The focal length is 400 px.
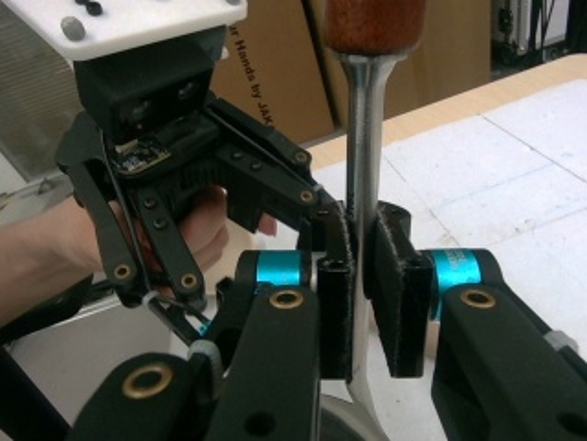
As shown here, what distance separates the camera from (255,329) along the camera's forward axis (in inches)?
2.48

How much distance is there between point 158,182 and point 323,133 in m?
1.895

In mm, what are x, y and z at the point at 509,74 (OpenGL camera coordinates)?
(1050, 711, -1873)

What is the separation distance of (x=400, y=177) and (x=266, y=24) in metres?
1.514

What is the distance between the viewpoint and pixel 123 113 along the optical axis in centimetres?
15.1

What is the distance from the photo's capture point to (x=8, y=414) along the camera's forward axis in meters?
0.478

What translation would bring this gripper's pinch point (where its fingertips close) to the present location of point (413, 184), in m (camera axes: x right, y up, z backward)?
(0.106, 0.042, -0.284)

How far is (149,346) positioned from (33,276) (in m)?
1.047

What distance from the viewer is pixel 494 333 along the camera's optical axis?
2.35 inches

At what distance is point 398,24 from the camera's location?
0.072 metres

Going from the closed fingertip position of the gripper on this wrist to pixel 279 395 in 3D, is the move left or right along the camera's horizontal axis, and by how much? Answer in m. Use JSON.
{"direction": "left", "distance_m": 0.017}

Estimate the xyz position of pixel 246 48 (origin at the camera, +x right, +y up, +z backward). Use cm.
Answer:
(-19.9, 73.9, -172.5)

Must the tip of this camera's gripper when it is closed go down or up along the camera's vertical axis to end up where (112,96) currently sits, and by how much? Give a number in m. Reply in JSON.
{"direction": "up", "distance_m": 0.050}

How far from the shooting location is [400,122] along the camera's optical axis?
1.741ft

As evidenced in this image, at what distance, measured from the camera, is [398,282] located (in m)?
0.077

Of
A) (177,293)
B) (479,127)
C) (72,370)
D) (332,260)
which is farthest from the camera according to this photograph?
(72,370)

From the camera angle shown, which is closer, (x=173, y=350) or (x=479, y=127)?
(x=173, y=350)

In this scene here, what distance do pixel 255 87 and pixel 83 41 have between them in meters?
1.771

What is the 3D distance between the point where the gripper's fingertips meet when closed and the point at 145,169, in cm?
9.3

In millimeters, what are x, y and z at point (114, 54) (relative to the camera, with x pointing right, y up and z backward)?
(-65, 61, -148)

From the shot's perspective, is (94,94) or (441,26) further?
(441,26)

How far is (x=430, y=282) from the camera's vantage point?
0.077 metres

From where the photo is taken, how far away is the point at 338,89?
1800 millimetres

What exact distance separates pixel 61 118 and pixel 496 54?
8.132 ft

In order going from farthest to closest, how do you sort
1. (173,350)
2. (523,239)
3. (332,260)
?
1. (173,350)
2. (523,239)
3. (332,260)

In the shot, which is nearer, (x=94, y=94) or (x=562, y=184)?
(x=94, y=94)

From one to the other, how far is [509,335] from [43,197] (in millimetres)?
2833
